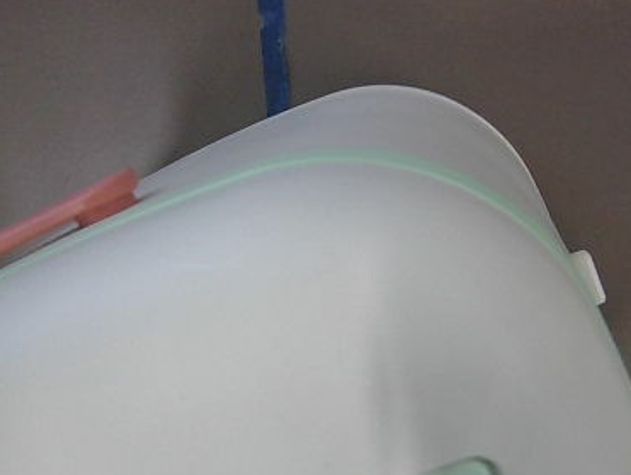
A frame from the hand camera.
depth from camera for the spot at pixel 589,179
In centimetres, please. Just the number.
29.6
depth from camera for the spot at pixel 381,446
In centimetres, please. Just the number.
14.0
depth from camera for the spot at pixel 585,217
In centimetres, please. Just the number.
30.1
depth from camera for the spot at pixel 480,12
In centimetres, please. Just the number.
28.4
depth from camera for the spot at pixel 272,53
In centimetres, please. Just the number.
30.2
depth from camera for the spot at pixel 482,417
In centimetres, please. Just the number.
13.8
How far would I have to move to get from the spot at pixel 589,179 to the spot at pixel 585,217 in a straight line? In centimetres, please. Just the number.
1.5
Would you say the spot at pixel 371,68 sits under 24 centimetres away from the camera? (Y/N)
N
